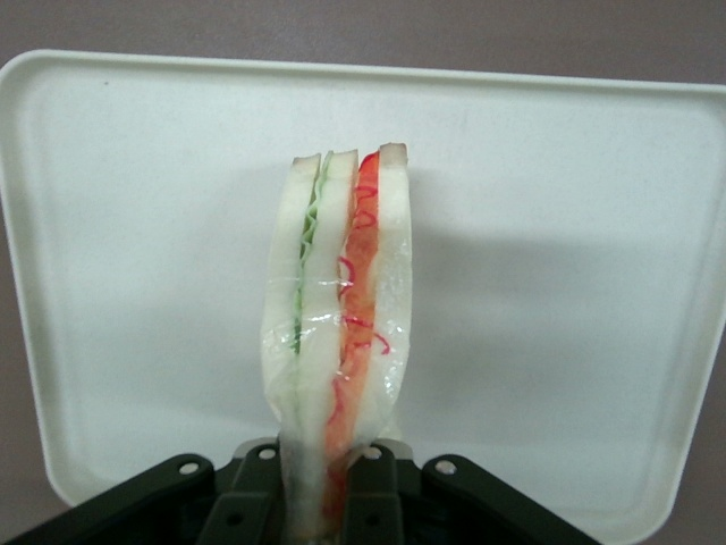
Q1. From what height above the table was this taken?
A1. 23.5 centimeters

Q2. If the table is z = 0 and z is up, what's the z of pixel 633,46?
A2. 0.0 centimeters

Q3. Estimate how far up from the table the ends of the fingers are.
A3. 9.1 centimeters

